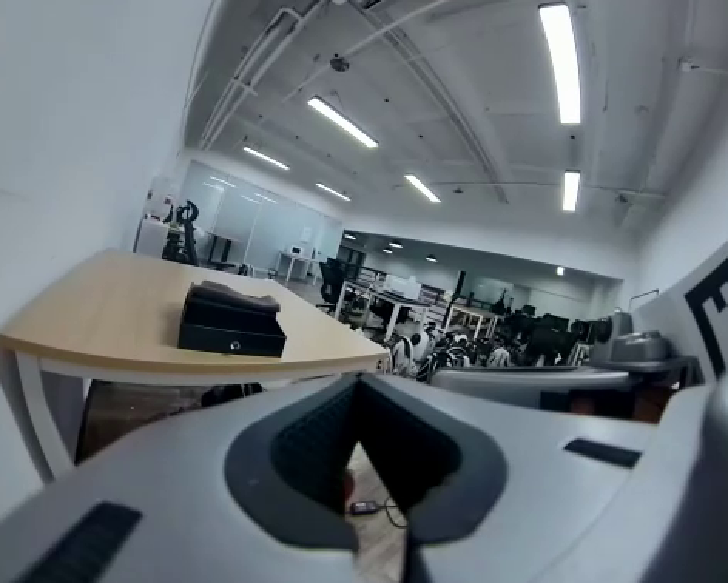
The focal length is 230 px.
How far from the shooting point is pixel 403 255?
219.50 inches

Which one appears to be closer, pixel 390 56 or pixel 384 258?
pixel 390 56

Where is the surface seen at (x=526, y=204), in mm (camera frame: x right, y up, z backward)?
(3773, 1903, -4511)

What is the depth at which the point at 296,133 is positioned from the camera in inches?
174.04

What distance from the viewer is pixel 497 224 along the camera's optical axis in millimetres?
4860

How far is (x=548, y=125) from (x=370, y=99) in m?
2.70

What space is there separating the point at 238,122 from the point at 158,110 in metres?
4.38

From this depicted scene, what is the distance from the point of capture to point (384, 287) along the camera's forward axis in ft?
11.44

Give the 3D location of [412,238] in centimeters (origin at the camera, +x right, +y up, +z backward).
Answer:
(117.8, 126.7, -542.2)

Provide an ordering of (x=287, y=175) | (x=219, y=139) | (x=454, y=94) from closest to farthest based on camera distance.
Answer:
(x=454, y=94)
(x=219, y=139)
(x=287, y=175)

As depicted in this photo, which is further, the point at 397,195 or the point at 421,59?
the point at 397,195

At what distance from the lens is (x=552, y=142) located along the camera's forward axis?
250.0 centimetres

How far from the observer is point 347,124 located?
2.73 metres

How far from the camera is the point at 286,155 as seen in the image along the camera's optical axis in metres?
4.94

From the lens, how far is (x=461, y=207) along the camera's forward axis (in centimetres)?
514.4

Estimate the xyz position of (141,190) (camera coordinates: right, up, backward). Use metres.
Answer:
(-1.807, 0.767, -1.303)

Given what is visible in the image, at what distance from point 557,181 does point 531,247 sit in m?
1.58

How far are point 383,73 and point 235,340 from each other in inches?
143.78

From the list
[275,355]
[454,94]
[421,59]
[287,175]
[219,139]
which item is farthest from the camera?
[287,175]

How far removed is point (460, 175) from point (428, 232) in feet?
4.97

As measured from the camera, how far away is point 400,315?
3.39 metres

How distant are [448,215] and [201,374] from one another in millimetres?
5746

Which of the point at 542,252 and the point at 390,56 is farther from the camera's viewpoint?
the point at 542,252
